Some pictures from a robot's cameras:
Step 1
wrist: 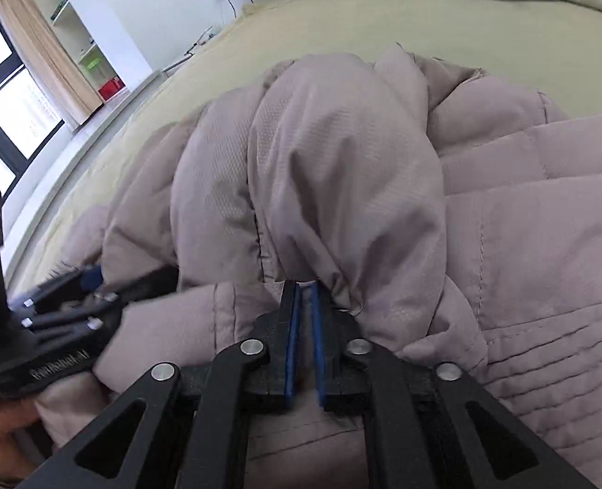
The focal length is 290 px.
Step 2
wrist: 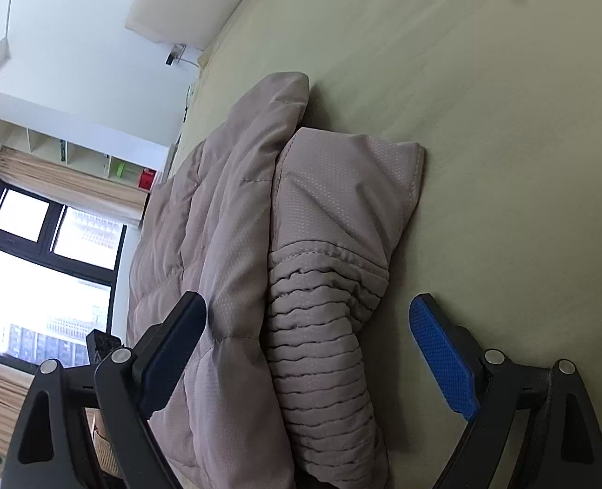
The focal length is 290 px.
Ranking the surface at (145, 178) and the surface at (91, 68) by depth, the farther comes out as the surface at (145, 178).
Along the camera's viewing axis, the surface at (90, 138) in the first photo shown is 1180 millimetres out.
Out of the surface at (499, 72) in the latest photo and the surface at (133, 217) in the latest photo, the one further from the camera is the surface at (133, 217) in the latest photo.
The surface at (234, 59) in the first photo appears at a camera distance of 629 millimetres.
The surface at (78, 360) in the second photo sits 2006 millimetres from the camera.
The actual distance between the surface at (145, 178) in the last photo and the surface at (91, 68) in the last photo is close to 1139 millimetres.
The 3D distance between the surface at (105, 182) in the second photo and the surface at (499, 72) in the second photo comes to 2885 millimetres.
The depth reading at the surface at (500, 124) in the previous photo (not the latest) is 135 millimetres.
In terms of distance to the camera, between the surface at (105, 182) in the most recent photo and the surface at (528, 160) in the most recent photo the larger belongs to the surface at (105, 182) in the most recent photo.
